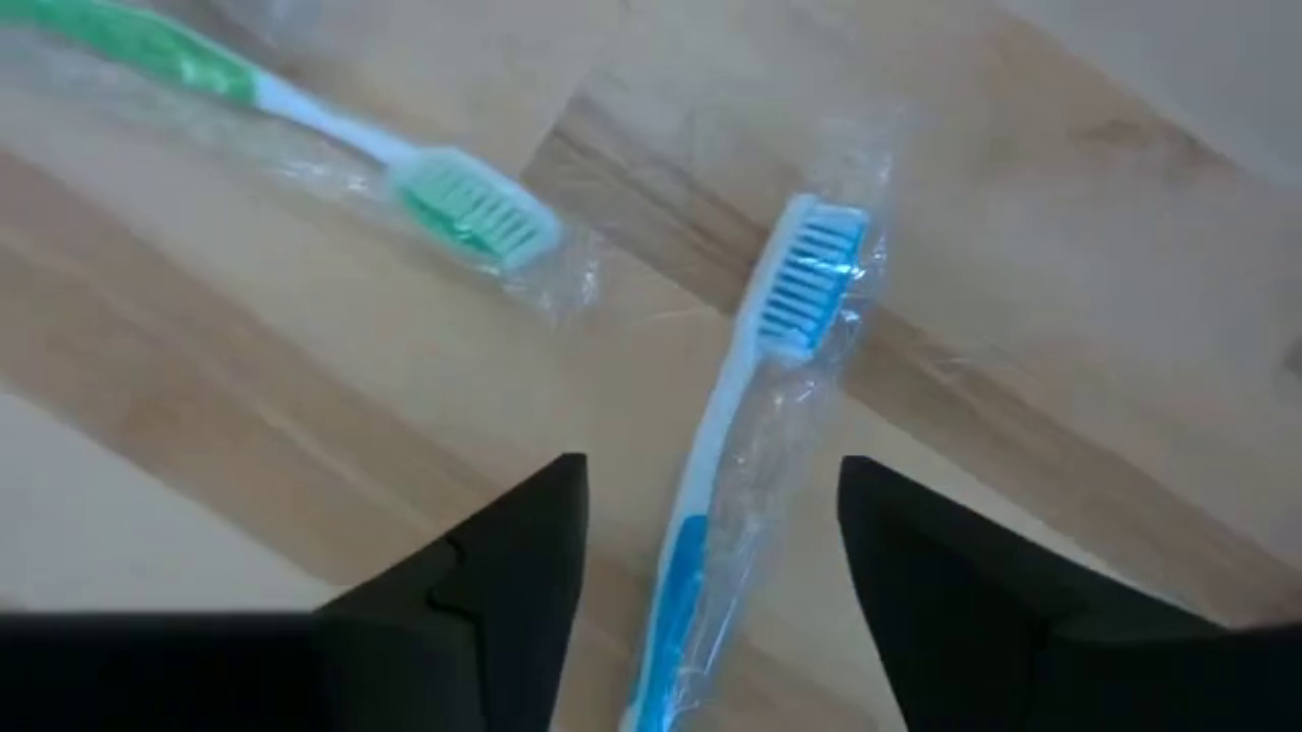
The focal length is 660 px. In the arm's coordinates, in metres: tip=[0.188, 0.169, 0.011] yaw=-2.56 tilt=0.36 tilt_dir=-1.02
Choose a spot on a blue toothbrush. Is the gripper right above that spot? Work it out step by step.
Blue toothbrush: at (784, 348)
Going straight down, the gripper lands at: (702, 462)
Offset right in the picture ≈ 0.015 m
Offset up in the picture ≈ 0.023 m
Picture right, in the arm's axes = (cos(yaw), sin(yaw)) = (cos(-2.56), sin(-2.56)) = (-0.836, -0.549)
Picture up, in the arm's axes = (-sin(yaw), cos(yaw)) = (0.549, -0.836)
Move = offset right · picture right + offset up · picture up = 0.015 · (-0.836, -0.549) + 0.023 · (0.549, -0.836) = (0.000, -0.027) m
Target = tip + move = (0.188, 0.169) + (0.000, -0.027) = (0.188, 0.142) m
Distance to move = √(0.000² + (-0.027)²) = 0.027 m
Lined up (within 0.02 m)? 0.027 ≥ 0.02, so no
